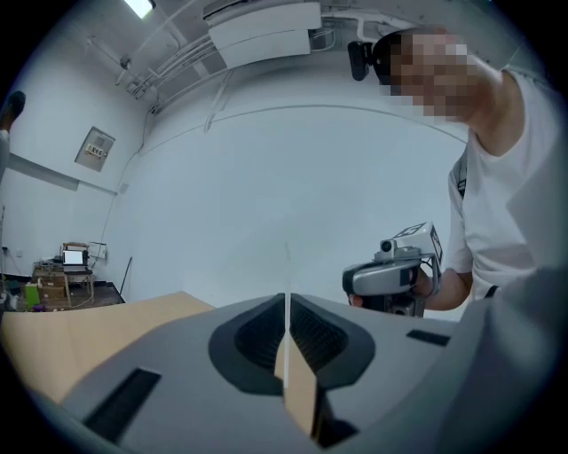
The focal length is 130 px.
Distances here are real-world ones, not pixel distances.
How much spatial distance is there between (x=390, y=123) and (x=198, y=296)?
1670 millimetres

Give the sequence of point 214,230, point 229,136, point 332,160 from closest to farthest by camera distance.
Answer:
point 332,160 → point 214,230 → point 229,136

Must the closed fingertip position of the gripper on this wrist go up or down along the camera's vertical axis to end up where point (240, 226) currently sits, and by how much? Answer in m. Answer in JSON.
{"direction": "up", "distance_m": 0.063}

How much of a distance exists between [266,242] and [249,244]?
0.093 m

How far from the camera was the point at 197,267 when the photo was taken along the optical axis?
731 millimetres

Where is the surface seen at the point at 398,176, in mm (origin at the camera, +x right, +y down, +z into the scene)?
(610, -282, 564)

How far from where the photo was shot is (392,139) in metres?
0.593

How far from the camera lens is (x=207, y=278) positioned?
27.72 inches

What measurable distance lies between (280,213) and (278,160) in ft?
1.059

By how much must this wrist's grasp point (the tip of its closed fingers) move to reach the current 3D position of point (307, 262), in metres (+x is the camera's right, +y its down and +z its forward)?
(0.100, 0.106, 0.492)

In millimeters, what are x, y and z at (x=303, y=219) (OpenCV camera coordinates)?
(95, -43, 637)

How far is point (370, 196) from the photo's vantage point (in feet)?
1.923

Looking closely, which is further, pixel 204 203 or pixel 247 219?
pixel 204 203

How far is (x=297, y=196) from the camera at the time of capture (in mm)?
662

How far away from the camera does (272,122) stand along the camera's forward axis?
78.3 cm

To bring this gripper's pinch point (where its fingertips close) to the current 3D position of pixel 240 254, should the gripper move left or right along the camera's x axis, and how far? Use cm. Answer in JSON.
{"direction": "left", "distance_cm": 24.0}

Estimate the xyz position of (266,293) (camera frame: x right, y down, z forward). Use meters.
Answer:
(-0.086, 0.325, 0.620)

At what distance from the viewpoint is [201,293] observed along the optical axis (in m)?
0.701

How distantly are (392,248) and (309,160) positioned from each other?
2.110ft

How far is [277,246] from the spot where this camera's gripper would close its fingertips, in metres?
0.537

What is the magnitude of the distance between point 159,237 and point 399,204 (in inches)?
64.82

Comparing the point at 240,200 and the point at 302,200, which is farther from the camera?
the point at 240,200

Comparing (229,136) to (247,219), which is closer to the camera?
(247,219)

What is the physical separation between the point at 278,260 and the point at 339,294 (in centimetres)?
32.9

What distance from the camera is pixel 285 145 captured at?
727mm

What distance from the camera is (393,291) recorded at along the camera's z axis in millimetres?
117

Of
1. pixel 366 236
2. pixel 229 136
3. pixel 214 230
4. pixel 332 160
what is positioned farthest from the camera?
pixel 229 136
